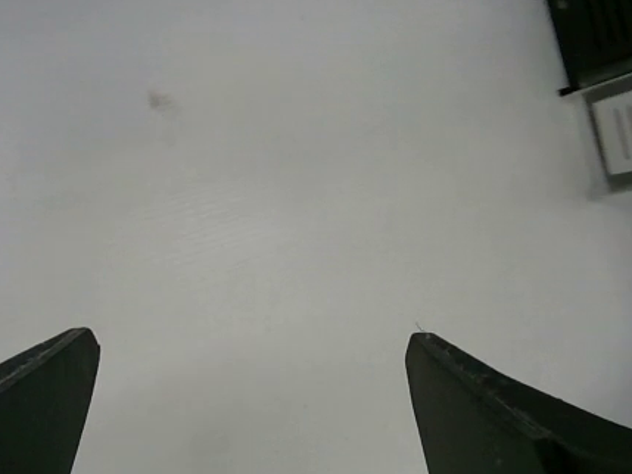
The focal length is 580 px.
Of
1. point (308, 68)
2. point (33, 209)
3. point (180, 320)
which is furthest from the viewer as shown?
point (308, 68)

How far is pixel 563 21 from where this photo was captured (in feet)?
1.970

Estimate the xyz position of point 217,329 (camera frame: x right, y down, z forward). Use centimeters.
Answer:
(-7.0, 6.5, 40.1)

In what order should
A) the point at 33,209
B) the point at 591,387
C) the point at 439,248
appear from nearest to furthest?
the point at 33,209 < the point at 439,248 < the point at 591,387

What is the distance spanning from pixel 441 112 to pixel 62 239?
33.9cm

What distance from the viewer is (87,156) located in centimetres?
36.8

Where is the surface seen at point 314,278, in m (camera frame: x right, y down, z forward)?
(-0.001, 0.033, 0.445)

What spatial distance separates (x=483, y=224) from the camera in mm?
540

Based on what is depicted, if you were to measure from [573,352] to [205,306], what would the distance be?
1.282 feet

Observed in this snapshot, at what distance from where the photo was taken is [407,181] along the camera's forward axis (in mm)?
500

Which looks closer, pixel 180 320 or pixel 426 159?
pixel 180 320

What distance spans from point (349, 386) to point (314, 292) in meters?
0.081

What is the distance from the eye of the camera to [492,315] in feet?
1.757

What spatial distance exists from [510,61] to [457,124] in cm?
9.9

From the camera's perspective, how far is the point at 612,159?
59.7cm

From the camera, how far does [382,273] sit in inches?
18.80

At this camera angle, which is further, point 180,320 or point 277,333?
point 277,333

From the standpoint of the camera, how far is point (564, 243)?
23.40 inches

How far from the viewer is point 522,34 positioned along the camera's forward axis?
59.0 cm

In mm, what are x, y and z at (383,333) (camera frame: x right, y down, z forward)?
(55, 79, 473)

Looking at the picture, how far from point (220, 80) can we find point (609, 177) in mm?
426

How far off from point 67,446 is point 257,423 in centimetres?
30.1
